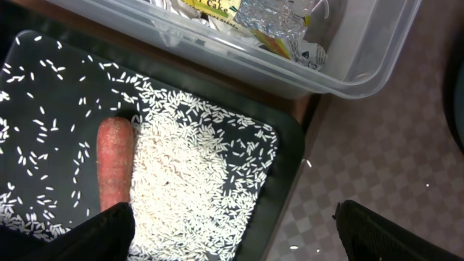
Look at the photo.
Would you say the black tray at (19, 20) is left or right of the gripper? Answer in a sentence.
It's left for the black tray.
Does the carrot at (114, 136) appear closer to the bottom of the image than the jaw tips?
No.
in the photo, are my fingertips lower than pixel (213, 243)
No.
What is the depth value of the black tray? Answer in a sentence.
I'd say 7.8in.
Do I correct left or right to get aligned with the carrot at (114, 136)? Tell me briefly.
Left, no doubt.
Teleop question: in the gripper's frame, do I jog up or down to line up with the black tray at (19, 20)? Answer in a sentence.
Shift up.
